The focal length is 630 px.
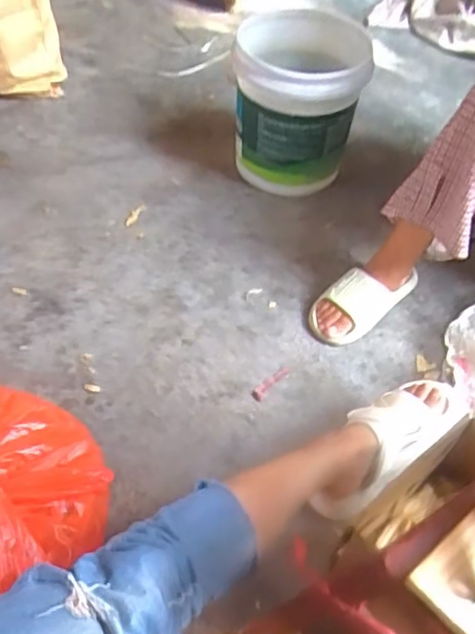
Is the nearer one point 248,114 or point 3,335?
point 3,335

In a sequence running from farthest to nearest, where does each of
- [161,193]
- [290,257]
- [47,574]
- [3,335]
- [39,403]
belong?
[161,193] → [290,257] → [3,335] → [39,403] → [47,574]

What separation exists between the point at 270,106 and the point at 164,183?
0.30m

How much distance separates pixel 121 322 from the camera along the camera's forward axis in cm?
114.9

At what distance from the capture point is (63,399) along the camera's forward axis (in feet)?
3.37

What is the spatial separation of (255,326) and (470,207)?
0.41 m

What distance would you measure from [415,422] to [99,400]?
49.9 cm

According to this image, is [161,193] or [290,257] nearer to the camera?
[290,257]

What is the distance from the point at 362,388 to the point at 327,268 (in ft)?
0.98

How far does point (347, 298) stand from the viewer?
1159 millimetres

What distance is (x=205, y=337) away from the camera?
3.709ft

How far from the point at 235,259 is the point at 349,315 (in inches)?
11.07

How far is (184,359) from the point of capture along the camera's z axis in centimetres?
110.1

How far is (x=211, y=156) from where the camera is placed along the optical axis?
152.6 centimetres

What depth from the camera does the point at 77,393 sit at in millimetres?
1033

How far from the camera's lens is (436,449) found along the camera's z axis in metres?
0.69

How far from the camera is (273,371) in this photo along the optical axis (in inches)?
42.81

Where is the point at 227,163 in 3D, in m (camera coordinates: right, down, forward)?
(-0.023, -0.345, 1.511)

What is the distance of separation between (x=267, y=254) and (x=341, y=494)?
0.58 m

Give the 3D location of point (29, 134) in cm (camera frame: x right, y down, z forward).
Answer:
(-48.5, -41.8, 153.6)

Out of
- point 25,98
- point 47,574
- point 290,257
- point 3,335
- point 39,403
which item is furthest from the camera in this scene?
point 25,98

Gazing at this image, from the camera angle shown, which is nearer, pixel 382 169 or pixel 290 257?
pixel 290 257

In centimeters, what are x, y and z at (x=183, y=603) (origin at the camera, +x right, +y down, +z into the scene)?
(-5.1, 26.8, 55.9)
